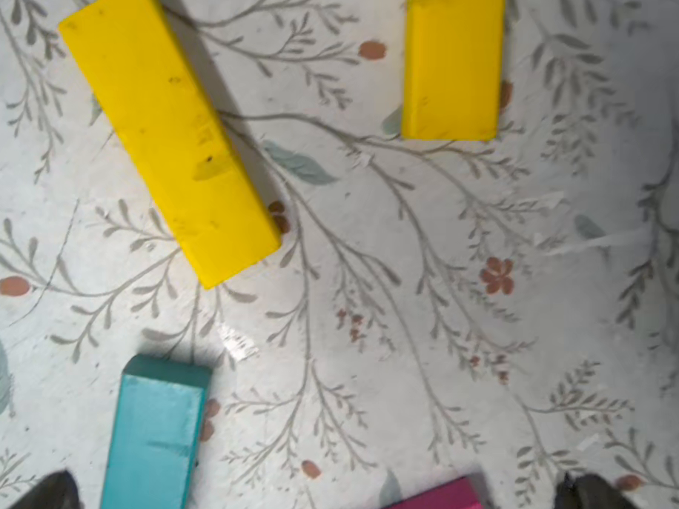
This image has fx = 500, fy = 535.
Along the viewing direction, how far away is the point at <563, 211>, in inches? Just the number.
7.4
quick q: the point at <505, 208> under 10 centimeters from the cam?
no
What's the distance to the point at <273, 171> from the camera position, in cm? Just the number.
17.5
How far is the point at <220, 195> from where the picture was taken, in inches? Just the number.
6.3
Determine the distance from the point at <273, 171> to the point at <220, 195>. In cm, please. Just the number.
2.3
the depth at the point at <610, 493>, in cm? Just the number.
9.0
